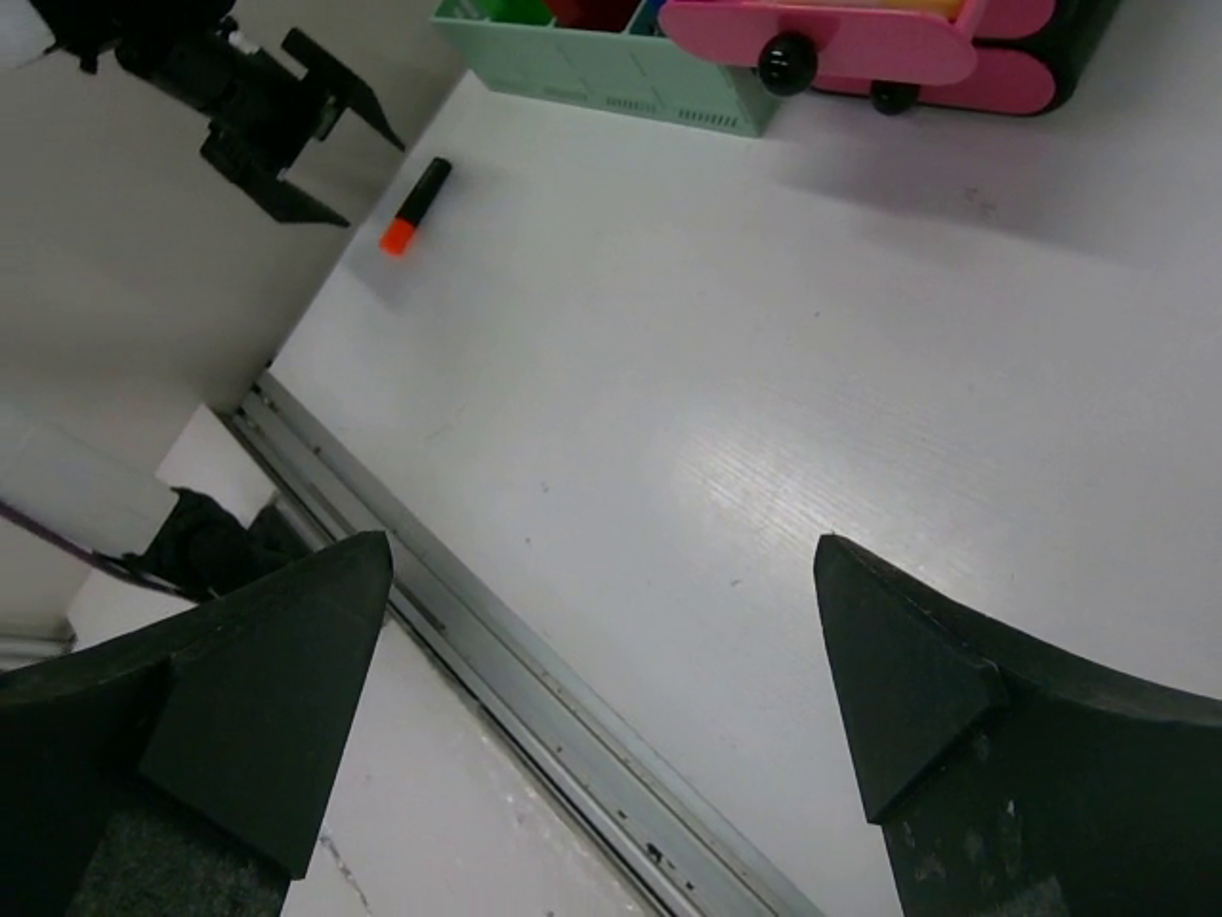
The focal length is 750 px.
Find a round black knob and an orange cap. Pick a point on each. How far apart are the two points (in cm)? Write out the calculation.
Round black knob: pixel (787, 58), depth ≈ 36.7 cm
Orange cap: pixel (396, 237), depth ≈ 70.7 cm
Offset across the image ≈ 29.8 cm
Depth offset = 70.7 - 36.7 = 34.0 cm
Total distance = √(offset across the image² + depth offset²) = √(29.8² + 34.0²) = 45.2 cm
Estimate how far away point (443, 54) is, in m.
0.788
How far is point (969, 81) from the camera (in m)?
0.445
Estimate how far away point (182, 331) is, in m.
0.742
